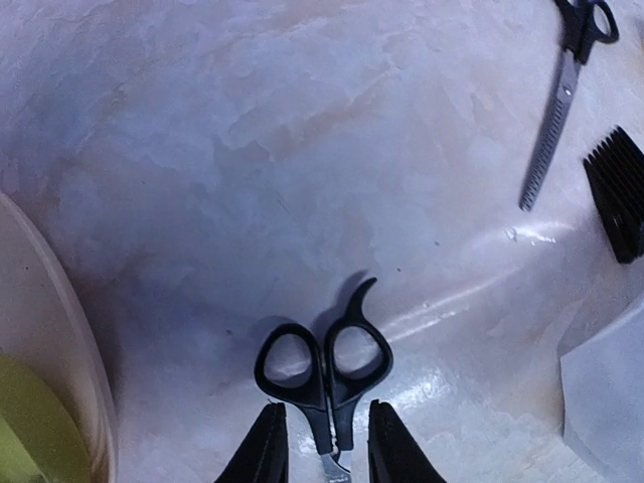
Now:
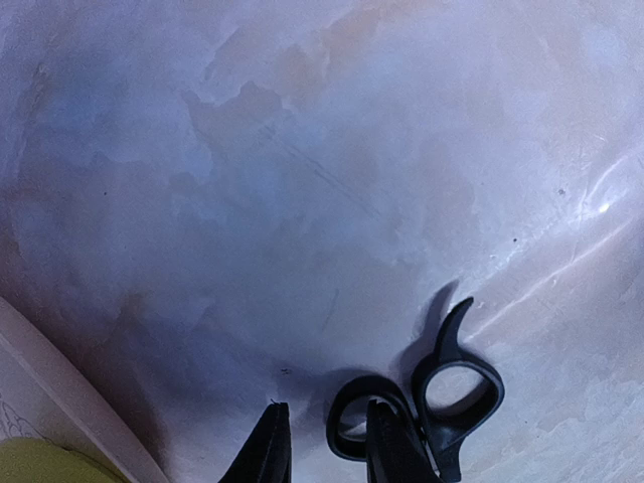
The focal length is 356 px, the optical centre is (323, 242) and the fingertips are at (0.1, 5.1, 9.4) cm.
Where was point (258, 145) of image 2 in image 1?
[249, 177]
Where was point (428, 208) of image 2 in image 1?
[342, 238]
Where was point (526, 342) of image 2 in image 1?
[406, 348]
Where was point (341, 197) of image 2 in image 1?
[290, 220]
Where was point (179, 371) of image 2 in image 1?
[152, 319]
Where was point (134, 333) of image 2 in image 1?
[128, 284]
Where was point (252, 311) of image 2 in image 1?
[219, 281]
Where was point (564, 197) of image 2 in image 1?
[438, 248]
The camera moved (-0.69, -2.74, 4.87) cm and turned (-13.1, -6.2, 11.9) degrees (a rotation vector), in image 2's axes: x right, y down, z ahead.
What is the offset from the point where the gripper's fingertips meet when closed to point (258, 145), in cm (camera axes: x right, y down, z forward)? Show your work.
Same point in image 1: (249, 177)
Lens distortion: small
With the camera's turn undone = (249, 177) rotated by (13.1, 6.2, -11.9) degrees = (264, 104)
Shift in y = 104 - 145 = -41 px
Pixels from centre = 104 - 242 = -138 px
Depth = (focal length × move down - pixels from centre × move ahead) / shift = (356 × (-2.74) - (-138) × 4.87) / (-41) = (-975.44 - (-672.06)) / (-41) = -303.38 / (-41) = 7.4 cm
Right of the camera = (x - centre x) × depth / focal length = (258 - 323) × 7.4 / 356 = -1.4 cm
Down from the camera = (y - centre y) × depth / focal length = (145 - 242) × 7.4 / 356 = -2.0 cm
Offset = (right, down, depth) - fingertips = (-1.4, -2.0, 7.4) - (0.1, 5.1, 9.4) = (-1.5, -7.1, -2.0) cm
Would the fingertips close on that exact spot? no
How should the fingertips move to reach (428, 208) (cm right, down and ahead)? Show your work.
Same point in image 1: (342, 238)
Lens distortion: small
With the camera's turn undone = (342, 238) rotated by (13.1, 6.2, -11.9) degrees = (372, 147)
Shift in y = 147 - 208 = -61 px
Pixels from centre = 147 - 242 = -95 px
Depth = (focal length × move down - pixels from centre × move ahead) / shift = (356 × (-2.74) - (-95) × 4.87) / (-61) = (-975.44 - (-462.65)) / (-61) = -512.79 / (-61) = 8.4 cm
Right of the camera = (x - centre x) × depth / focal length = (428 - 323) × 8.4 / 356 = 2.5 cm
Down from the camera = (y - centre y) × depth / focal length = (208 - 242) × 8.4 / 356 = -0.8 cm
Offset = (right, down, depth) - fingertips = (2.5, -0.8, 8.4) - (0.1, 5.1, 9.4) = (2.4, -5.9, -1.0) cm
Would the fingertips close on that exact spot? no
